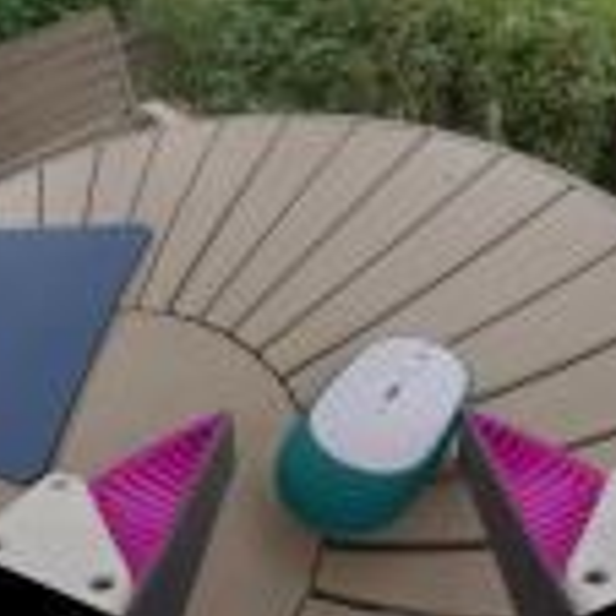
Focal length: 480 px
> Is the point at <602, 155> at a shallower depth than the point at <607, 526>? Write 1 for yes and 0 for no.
0
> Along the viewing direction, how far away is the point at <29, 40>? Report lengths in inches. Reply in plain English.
The camera sees the point at <29, 40> at a depth of 28.3 inches.
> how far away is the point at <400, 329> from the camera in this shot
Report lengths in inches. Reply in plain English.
The camera's distance to the point at <400, 329> comes out to 9.9 inches.
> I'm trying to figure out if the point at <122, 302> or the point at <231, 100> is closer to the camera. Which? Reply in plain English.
The point at <122, 302> and the point at <231, 100> differ in depth, and the closer of them is the point at <122, 302>.
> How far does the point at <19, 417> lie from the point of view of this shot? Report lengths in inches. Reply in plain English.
Looking through the camera, the point at <19, 417> is about 8.9 inches away.
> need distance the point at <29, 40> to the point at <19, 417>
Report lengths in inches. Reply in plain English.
Straight-line distance, the point at <29, 40> to the point at <19, 417>: 33.8 inches.
